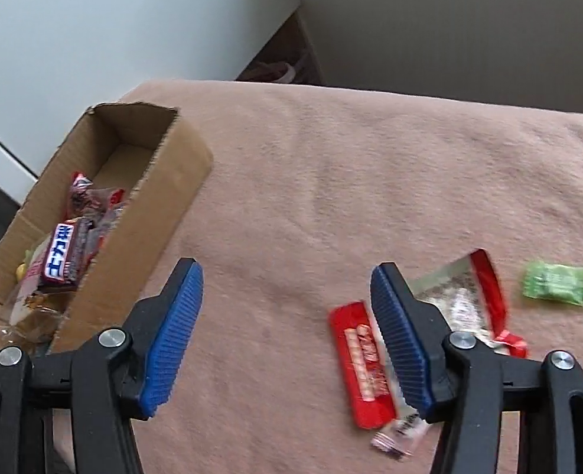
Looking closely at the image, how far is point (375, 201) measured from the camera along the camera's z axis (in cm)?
24.0

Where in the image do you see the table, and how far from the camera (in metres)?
(399,168), 0.244 metres

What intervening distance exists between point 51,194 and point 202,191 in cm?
18.0

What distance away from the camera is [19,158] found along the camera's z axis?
338 millimetres

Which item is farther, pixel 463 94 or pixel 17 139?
pixel 463 94

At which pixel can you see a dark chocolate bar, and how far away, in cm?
[64,253], 22.4 cm

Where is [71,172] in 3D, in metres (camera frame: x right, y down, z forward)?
(-0.236, -0.060, 0.336)

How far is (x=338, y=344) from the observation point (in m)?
0.207

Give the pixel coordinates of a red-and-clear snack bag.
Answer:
[458, 304]

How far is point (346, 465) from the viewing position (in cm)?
17.4

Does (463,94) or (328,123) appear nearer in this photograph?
(328,123)

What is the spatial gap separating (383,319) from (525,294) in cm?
12.3

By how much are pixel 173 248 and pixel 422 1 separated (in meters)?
0.594

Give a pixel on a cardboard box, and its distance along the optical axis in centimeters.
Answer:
(169, 185), 26.6 centimeters

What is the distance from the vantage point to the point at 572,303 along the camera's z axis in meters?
0.160

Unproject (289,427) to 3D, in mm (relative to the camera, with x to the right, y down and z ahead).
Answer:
(-1, 114, 195)

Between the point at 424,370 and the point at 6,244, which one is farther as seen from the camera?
the point at 6,244

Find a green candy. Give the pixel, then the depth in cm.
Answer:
(556, 283), 16.6 cm

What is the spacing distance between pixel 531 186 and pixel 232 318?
0.217 metres

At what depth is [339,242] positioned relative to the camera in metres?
0.236

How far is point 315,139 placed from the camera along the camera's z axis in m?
0.283

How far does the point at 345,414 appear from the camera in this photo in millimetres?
188
